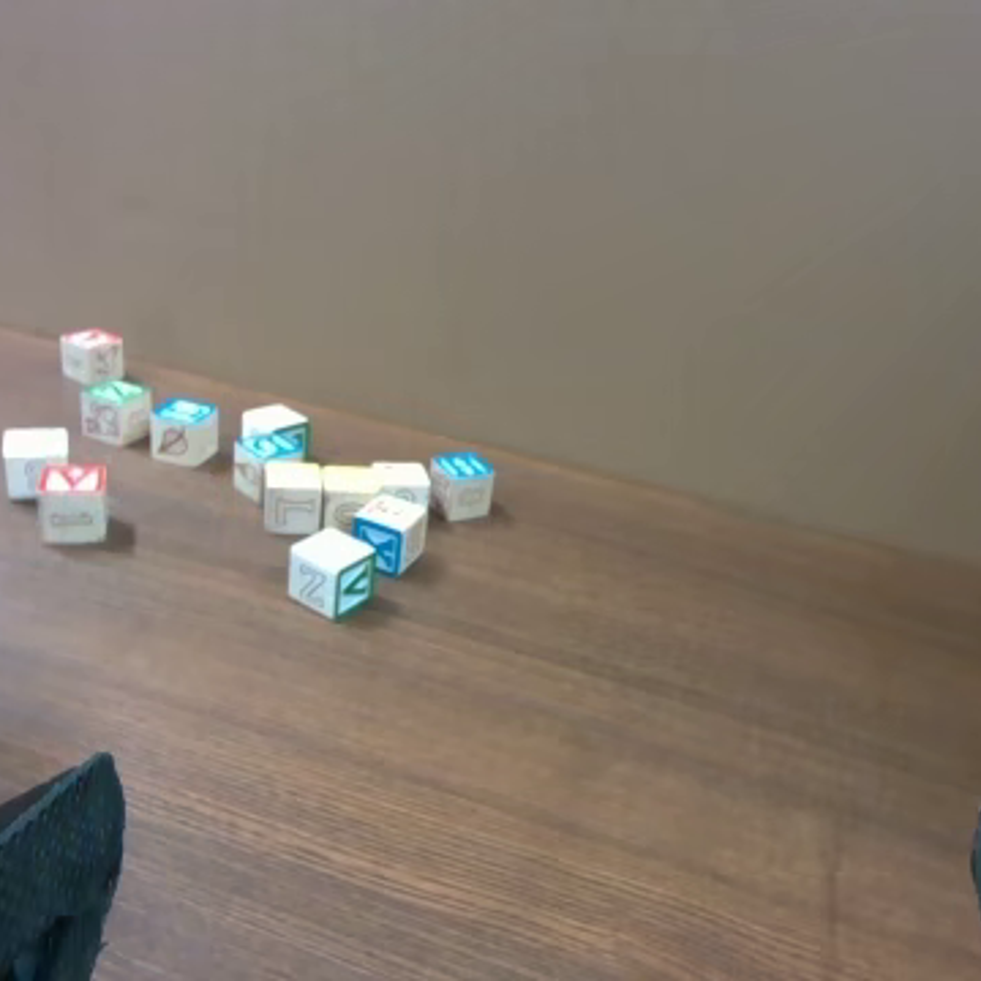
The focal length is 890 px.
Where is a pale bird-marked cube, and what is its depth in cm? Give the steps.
Location: (331, 570)
Endpoints: (332, 530), (332, 617)
Span in the image = 617 − 530 = 87 px
Real span ≈ 4.3 cm
Depth = focal length × real span / span in the image = 890 × 4.3 / 87 = 44.0 cm
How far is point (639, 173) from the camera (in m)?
0.564
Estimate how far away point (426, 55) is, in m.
0.562
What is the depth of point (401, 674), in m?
0.403
